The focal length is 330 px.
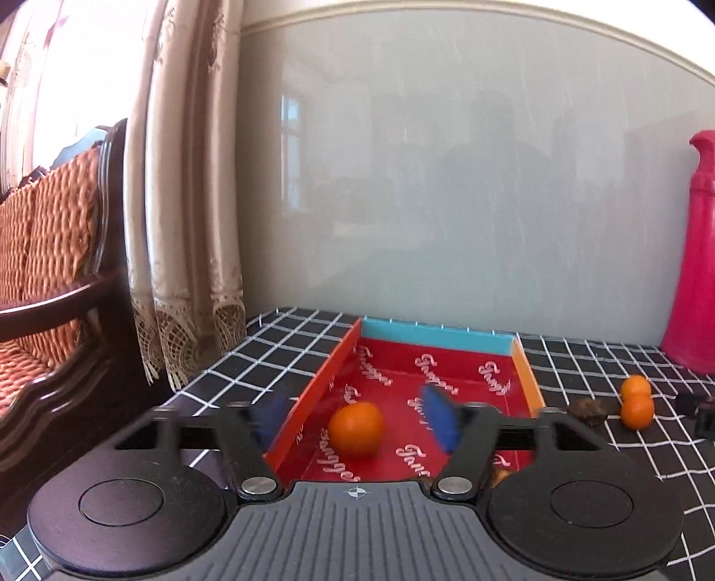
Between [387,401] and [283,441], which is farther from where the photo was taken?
[387,401]

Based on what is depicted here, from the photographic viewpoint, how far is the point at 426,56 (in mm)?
411

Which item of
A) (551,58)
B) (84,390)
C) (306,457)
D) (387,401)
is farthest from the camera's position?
(84,390)

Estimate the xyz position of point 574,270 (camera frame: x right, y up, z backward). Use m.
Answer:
(0.349, 0.062, -0.450)

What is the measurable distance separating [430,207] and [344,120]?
201 mm

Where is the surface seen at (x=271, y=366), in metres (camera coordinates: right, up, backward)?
(-0.097, -0.066, -0.369)

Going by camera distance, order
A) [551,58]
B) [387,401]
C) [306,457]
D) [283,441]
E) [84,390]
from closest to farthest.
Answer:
[283,441], [306,457], [387,401], [551,58], [84,390]

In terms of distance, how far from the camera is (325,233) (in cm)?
55.4

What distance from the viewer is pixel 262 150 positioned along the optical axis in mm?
535

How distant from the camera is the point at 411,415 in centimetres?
29.0

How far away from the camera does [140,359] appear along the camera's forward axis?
569mm

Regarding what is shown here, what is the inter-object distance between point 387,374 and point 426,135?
361 millimetres

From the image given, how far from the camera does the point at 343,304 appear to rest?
583mm

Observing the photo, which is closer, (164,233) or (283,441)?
(283,441)

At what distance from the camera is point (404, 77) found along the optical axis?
43.4 cm

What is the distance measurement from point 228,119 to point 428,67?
33.5 cm

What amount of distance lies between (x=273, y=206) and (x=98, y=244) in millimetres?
373

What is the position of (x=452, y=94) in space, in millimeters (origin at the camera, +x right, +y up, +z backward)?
(148, 330, -424)

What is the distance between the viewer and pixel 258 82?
49.5 centimetres

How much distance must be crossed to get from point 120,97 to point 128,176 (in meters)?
0.591

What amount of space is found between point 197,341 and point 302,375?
0.959 ft

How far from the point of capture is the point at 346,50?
1.442 ft

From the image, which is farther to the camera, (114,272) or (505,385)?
(114,272)
